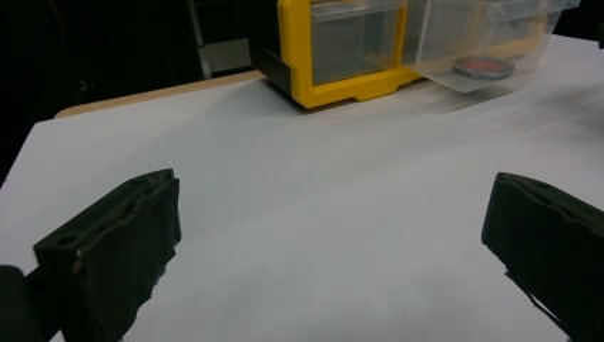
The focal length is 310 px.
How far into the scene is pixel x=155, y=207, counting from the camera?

Depth: 3.1 in.

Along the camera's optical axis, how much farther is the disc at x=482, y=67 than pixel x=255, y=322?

Close to 5.7 in.

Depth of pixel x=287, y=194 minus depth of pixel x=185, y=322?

Something like 3.0 in.

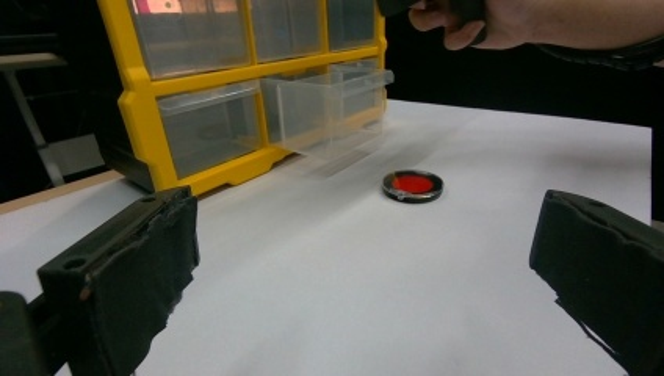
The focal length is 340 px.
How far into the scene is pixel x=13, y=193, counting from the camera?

Depth: 49.7 in.

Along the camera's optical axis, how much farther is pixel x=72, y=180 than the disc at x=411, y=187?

Close to 42.8 in.

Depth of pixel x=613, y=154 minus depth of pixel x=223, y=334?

Something like 8.3 in.

